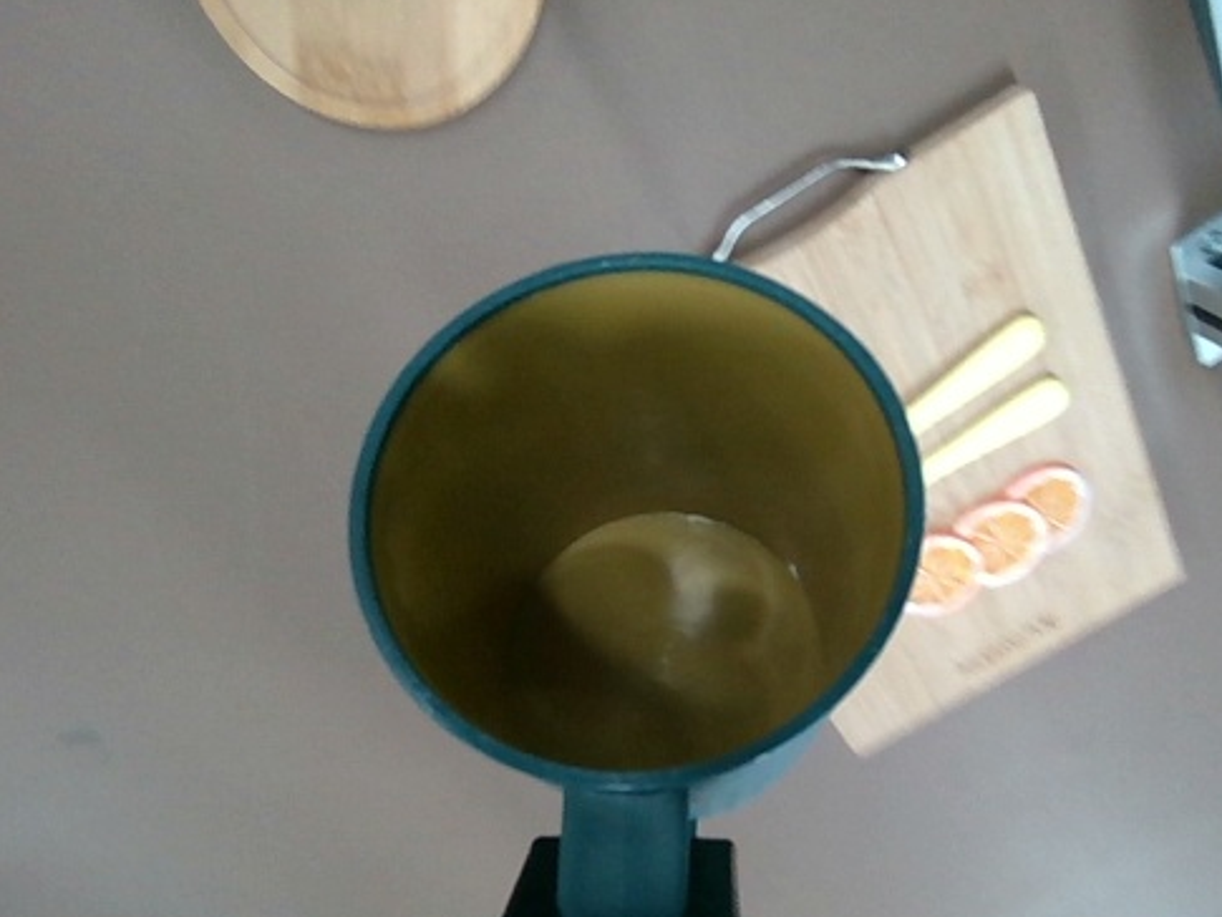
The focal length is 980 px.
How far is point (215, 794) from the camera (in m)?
0.583
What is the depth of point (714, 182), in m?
0.453
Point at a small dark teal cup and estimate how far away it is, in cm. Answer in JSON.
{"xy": [641, 487], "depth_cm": 18.7}
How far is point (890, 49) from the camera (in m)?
0.438
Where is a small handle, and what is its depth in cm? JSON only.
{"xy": [888, 162], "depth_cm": 45.4}
